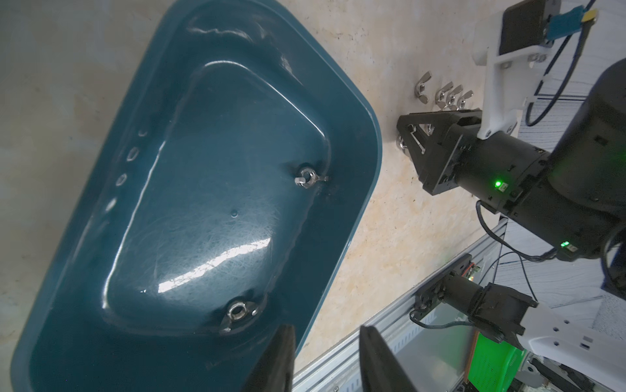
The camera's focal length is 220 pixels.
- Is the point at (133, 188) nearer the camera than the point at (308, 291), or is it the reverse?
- the point at (133, 188)
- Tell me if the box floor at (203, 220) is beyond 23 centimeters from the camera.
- nope
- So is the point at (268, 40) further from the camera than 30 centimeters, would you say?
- nope
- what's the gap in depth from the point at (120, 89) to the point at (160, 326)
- 4.6 centimeters
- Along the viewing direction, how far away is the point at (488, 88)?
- 18.0 centimeters
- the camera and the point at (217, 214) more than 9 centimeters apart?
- yep
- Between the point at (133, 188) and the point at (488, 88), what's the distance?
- 28.0 centimeters
